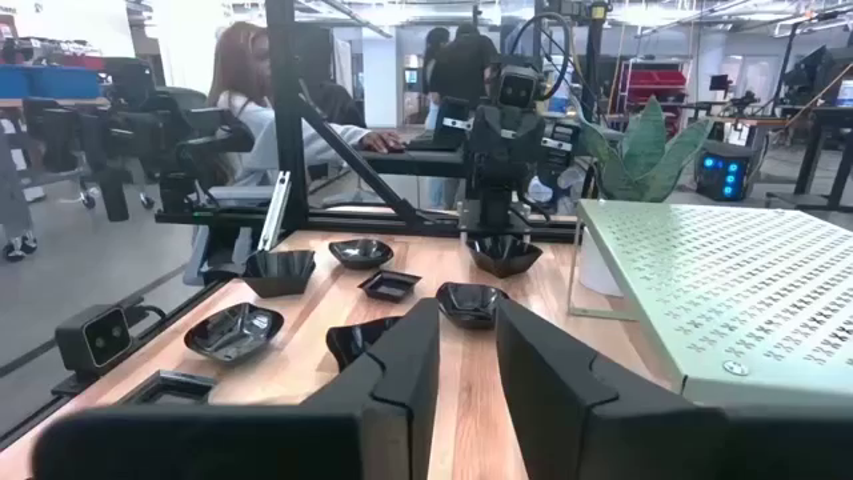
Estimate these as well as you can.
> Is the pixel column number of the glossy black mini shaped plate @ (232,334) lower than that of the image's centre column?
Yes
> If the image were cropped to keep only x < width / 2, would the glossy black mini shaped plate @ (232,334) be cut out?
No
